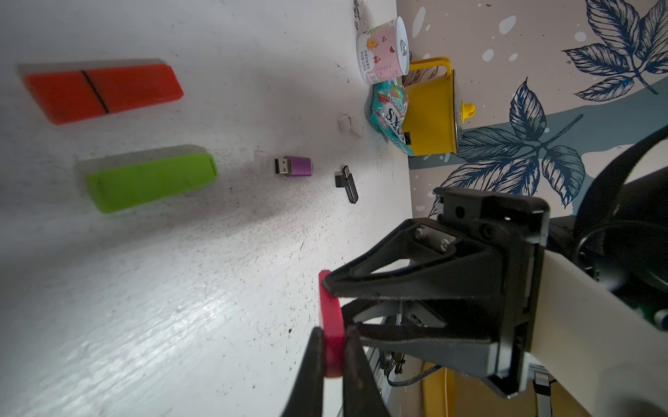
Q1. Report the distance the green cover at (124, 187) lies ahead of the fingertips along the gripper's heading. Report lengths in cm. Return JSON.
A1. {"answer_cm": 3.6}

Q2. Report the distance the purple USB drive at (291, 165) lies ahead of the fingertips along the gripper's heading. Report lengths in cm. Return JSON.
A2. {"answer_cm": 13.8}

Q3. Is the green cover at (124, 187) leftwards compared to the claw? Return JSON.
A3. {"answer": true}

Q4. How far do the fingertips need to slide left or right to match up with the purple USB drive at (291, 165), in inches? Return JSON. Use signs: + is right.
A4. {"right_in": -1.5}

